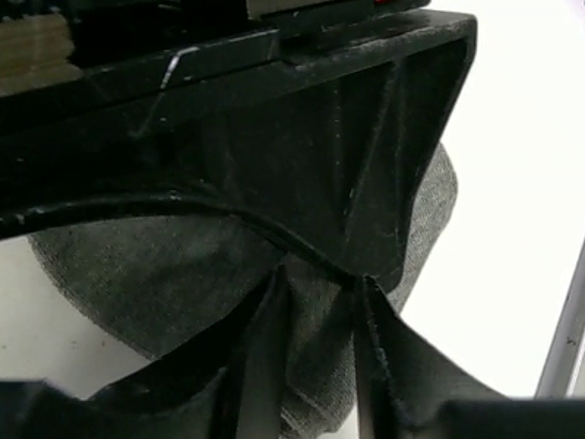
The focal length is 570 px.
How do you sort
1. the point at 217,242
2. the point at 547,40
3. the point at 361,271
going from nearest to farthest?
the point at 361,271, the point at 217,242, the point at 547,40

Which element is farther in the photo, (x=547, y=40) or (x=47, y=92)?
(x=547, y=40)

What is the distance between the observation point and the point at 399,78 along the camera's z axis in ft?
0.395

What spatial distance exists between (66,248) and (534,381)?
0.616 feet

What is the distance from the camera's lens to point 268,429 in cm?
12.2

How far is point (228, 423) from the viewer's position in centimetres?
8.3

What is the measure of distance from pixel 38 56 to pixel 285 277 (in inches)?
4.09

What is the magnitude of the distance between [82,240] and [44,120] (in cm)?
9.0

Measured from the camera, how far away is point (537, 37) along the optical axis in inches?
11.70

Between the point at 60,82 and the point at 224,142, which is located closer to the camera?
the point at 60,82

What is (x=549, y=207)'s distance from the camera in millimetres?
265

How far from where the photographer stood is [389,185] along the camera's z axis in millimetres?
138

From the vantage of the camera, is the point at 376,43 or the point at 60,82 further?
the point at 376,43

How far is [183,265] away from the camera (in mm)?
168

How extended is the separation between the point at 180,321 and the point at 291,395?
0.124 feet

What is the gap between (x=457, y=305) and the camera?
0.726 feet

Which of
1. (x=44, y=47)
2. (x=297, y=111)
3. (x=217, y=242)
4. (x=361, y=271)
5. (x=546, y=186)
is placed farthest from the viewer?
(x=546, y=186)

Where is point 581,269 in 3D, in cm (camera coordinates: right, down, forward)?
(14.0, 2.5, 26.5)

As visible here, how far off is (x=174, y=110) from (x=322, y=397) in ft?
0.351

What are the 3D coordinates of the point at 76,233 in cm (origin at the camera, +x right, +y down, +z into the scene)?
(-5.6, 0.4, 15.3)

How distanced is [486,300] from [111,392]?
0.185 metres

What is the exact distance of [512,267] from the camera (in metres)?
0.242

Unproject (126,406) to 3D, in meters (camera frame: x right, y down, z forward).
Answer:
(-0.019, 0.022, 0.068)
